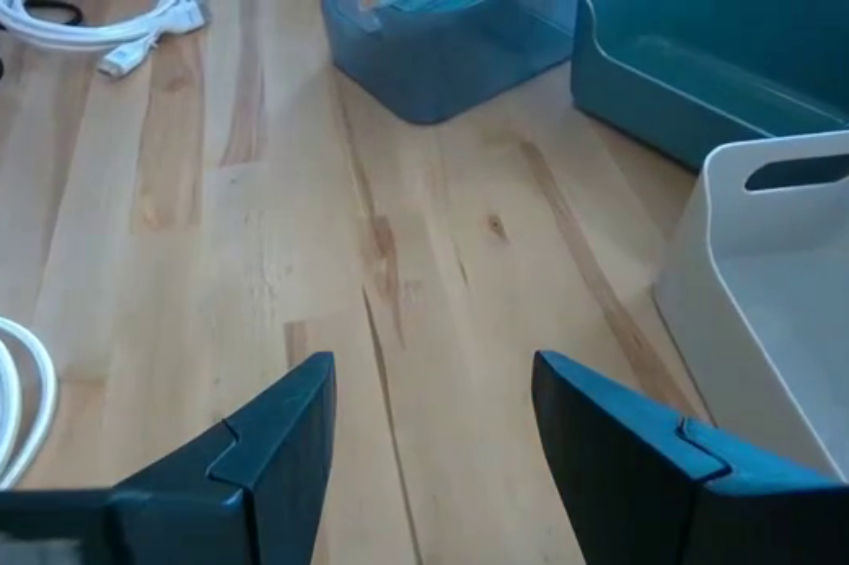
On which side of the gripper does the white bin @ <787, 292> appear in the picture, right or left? Right.
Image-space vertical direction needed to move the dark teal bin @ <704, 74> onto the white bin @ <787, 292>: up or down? Down.
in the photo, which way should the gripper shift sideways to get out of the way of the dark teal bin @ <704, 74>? Left.
